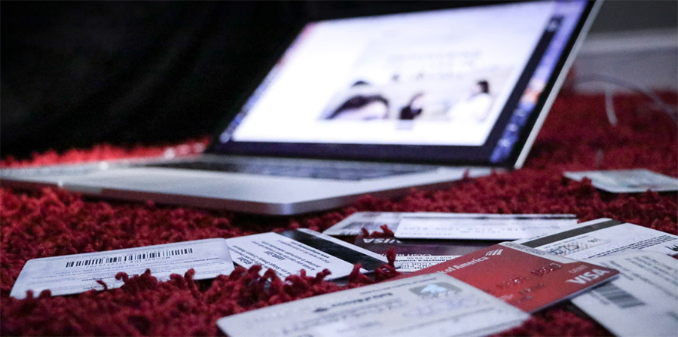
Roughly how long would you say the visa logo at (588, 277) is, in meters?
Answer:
0.016 meters
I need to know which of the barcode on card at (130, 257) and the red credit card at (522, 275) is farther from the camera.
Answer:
the barcode on card
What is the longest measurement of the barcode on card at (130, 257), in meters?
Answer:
0.054 meters
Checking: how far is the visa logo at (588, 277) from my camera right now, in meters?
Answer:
0.246 meters
